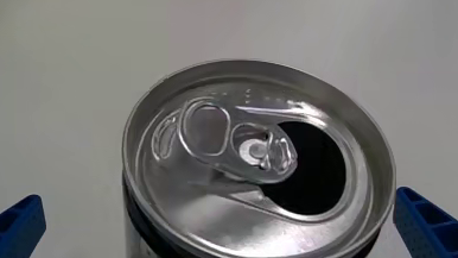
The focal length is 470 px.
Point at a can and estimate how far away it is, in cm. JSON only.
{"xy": [242, 218], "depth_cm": 8.0}
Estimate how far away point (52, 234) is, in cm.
18.3
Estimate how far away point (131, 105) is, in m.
0.244
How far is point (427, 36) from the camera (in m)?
0.328
